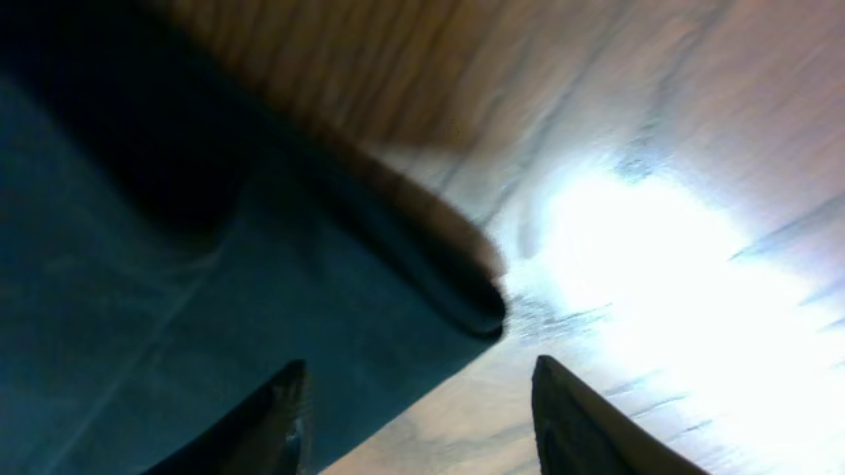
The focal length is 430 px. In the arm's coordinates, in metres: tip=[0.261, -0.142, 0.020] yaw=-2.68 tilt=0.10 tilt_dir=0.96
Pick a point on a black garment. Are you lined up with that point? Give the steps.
Black garment: at (209, 263)
Where the gripper would land: (428, 305)
Gap right in the image ≈ -0.064 m
Gap up in the image ≈ 0.010 m
Image right, in the arm's axes = (cos(yaw), sin(yaw)) = (cos(-2.68), sin(-2.68)) = (-0.895, -0.445)
Image up, in the arm's axes = (-sin(yaw), cos(yaw)) = (0.445, -0.895)
Move = gap right × image right + gap up × image up = -0.064 × (-0.895, -0.445) + 0.010 × (0.445, -0.895) = (0.062, 0.020) m
New position = tip + move = (0.261, -0.142) + (0.062, 0.020) = (0.323, -0.122) m
Distance to move = √(0.062² + 0.020²) = 0.065 m
Lined up (within 0.02 m)? 0.065 ≥ 0.02, so no
